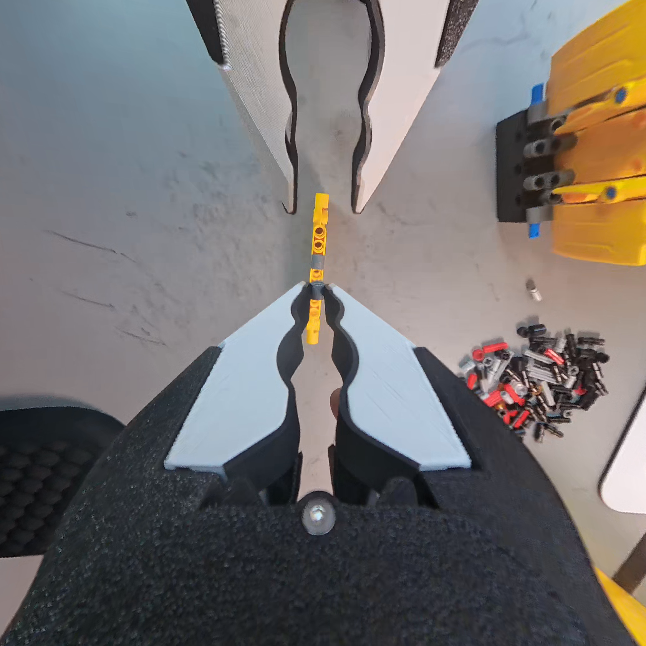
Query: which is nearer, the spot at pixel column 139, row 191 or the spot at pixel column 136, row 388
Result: the spot at pixel column 139, row 191
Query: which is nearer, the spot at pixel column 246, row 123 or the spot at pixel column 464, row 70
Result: the spot at pixel column 246, row 123
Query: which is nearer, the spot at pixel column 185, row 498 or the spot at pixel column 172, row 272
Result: the spot at pixel column 185, row 498
